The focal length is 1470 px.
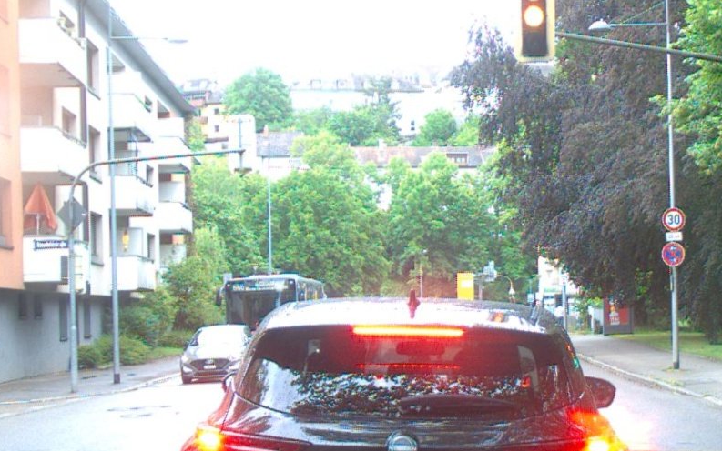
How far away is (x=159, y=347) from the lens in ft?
197

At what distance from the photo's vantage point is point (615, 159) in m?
55.7

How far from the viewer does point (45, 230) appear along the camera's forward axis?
4415 centimetres

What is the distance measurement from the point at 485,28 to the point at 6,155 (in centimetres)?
2934

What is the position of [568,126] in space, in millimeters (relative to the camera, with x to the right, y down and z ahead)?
(8083, -3651, 57024)

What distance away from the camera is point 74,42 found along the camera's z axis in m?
48.1

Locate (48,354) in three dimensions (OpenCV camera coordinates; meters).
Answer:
(-9.19, 3.65, 44.14)

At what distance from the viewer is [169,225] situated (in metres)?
66.2

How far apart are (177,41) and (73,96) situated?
8582 millimetres

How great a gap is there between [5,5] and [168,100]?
31085 millimetres

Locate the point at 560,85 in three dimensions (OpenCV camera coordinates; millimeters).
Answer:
(8976, -6008, 66002)

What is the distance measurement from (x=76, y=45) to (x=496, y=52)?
83.3 ft

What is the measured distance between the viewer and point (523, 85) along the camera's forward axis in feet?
207

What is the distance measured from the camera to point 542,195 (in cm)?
5844

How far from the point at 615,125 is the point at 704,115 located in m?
15.5

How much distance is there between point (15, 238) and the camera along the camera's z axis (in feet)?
127

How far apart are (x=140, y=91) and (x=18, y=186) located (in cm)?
1700

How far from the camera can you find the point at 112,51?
180ft
